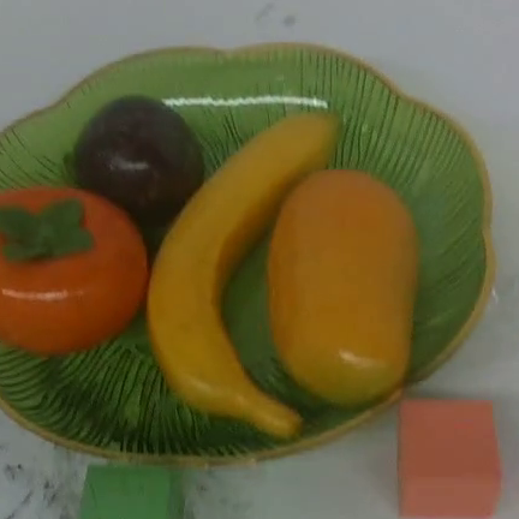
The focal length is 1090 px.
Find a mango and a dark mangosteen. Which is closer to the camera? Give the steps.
Mango: pixel (340, 285), depth: about 43.5 cm
Dark mangosteen: pixel (138, 159), depth: about 49.8 cm
Depths: 43.5 < 49.8
Closer: mango
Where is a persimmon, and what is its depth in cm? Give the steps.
Pixel: (45, 270)
Edges: (49, 186), (49, 356)
Size in pixels = 356 - 186 = 170 px
Actual size: about 7.7 cm
Depth = focal length * actual size / size in pixels = 1090 * 7.7 / 170 = 49.4 cm
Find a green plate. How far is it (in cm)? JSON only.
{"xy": [440, 156], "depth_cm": 50.0}
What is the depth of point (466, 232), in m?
0.472
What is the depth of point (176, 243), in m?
0.484
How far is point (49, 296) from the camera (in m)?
0.457
